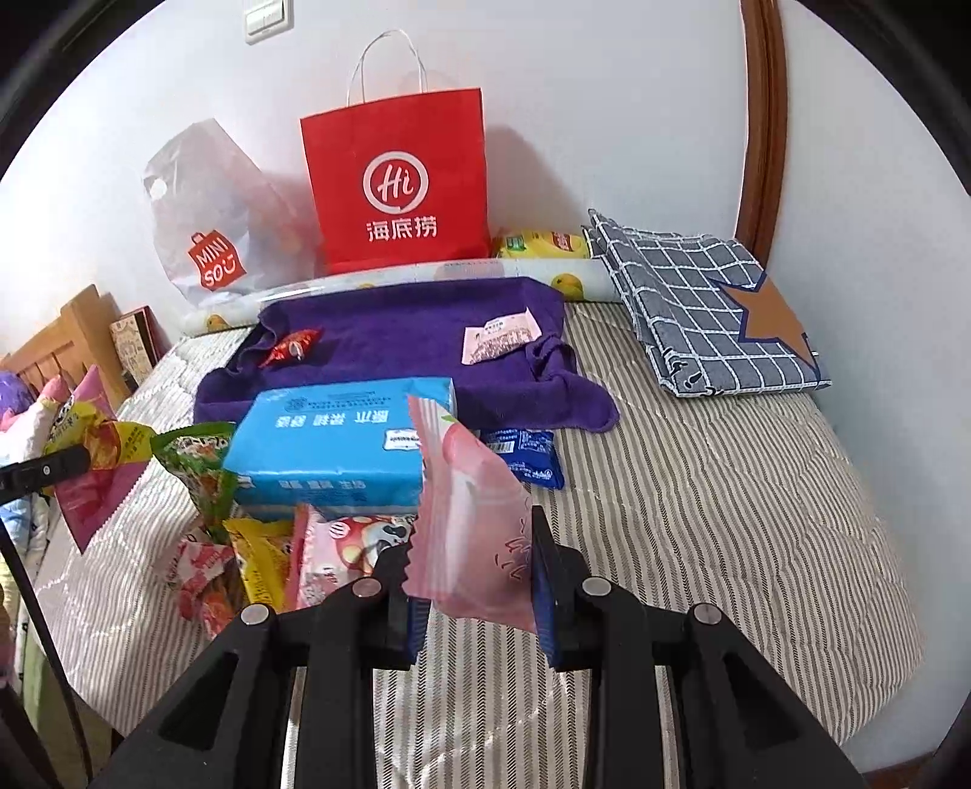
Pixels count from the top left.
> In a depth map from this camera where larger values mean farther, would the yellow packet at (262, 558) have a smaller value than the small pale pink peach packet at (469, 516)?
no
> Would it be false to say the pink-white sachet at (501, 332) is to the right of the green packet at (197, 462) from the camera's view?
no
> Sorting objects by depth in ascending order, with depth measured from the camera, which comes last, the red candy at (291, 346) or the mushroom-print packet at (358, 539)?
the red candy
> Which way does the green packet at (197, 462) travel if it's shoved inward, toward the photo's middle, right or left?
right
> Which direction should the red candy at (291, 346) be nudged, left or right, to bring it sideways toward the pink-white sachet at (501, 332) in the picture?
right
